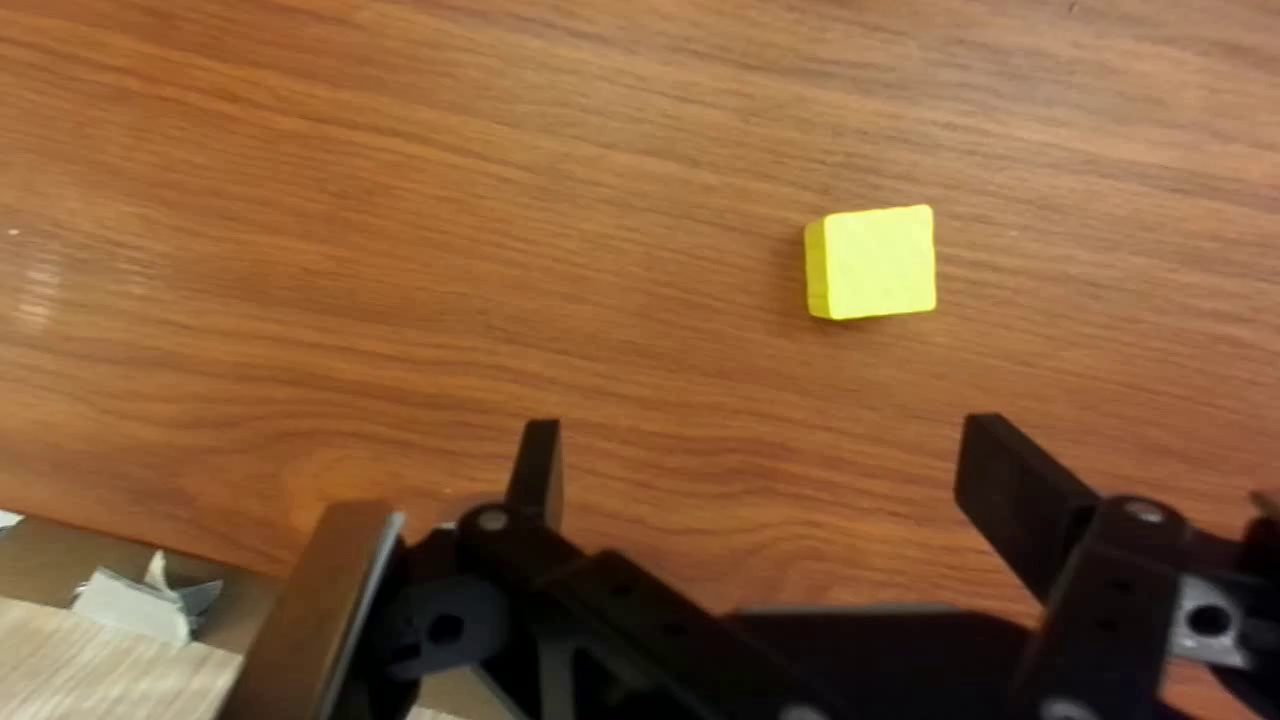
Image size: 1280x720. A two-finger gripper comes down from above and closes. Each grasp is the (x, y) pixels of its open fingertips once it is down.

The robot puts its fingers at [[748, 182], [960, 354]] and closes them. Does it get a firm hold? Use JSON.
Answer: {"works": true}

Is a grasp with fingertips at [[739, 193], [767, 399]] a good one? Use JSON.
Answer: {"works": false, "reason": "misses"}

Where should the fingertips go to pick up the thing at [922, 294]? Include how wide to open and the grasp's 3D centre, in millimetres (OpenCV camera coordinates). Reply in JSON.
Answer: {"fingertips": [[772, 275], [941, 256]], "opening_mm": 53, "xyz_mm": [68, -31, 233]}

